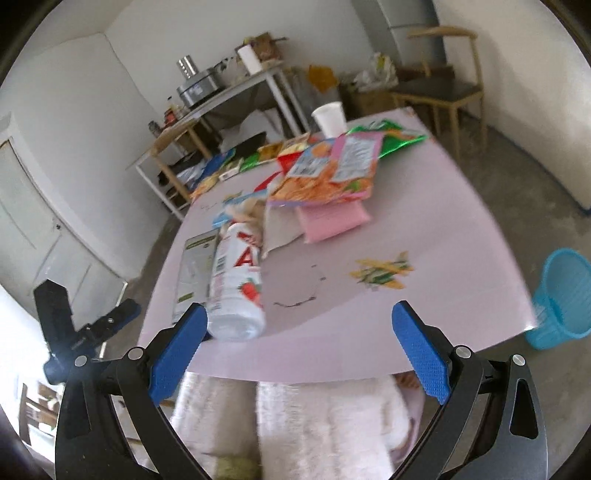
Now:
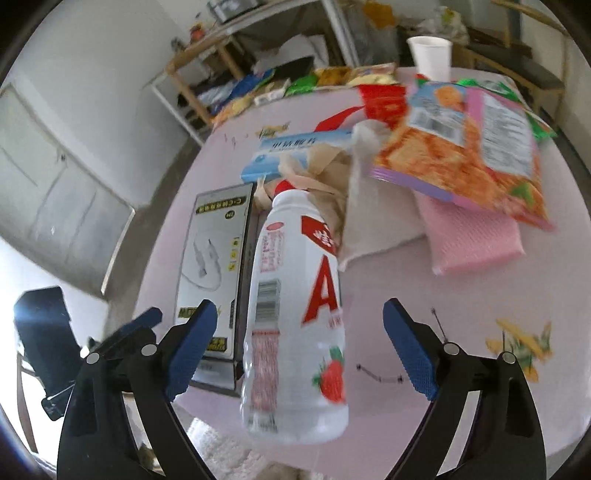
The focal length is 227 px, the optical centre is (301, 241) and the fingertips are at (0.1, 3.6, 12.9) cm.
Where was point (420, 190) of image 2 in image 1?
[296, 206]
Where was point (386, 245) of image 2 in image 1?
[287, 241]
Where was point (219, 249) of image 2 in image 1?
[201, 263]
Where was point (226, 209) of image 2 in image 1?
[204, 243]
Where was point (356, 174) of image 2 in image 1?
[268, 209]
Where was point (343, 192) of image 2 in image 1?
[262, 220]
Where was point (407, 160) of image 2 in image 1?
[284, 193]
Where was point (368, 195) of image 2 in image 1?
[274, 217]
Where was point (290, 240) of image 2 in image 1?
[231, 241]
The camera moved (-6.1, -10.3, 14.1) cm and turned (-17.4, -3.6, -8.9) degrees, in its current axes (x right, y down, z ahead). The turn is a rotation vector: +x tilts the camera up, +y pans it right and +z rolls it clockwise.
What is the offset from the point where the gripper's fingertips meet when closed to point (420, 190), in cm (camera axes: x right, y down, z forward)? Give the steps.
Same point in image 1: (296, 206)
Lens distortion: too large to triangulate
Depth ≈ 13.0 cm
Right of the camera ≈ 7.7 cm
Down from the camera ≈ -3.3 cm
Offset = (right, down, depth) − fingertips = (7.7, -3.3, 13.0) − (0.1, 3.6, 12.9) = (7.6, -6.9, 0.1) cm
Would the fingertips close on that exact spot? no
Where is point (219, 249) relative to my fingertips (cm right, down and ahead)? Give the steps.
Same point in image 1: (201, 263)
Lens distortion: small
Without the rotation = (201, 263) rotated by (17.4, 3.6, 8.9) degrees = (218, 179)
Disparity in y = 179 − 249 = -70 px
Pixels from centre = 179 − 241 = -62 px
Depth = (focal length × move down − pixels from centre × move ahead) / disparity = (227 × (-10.3) − (-62) × 14.1) / (-70) = (-2338.1 − (-874.2)) / (-70) = -1463.9 / (-70) = 20.9 cm
Right of the camera ≈ -8.0 cm
Down from the camera ≈ 0.8 cm
Offset = (right, down, depth) − fingertips = (-8.0, 0.8, 20.9) − (0.1, 3.6, 12.9) = (-8.1, -2.8, 8.0) cm
Would the fingertips close on that exact spot? no
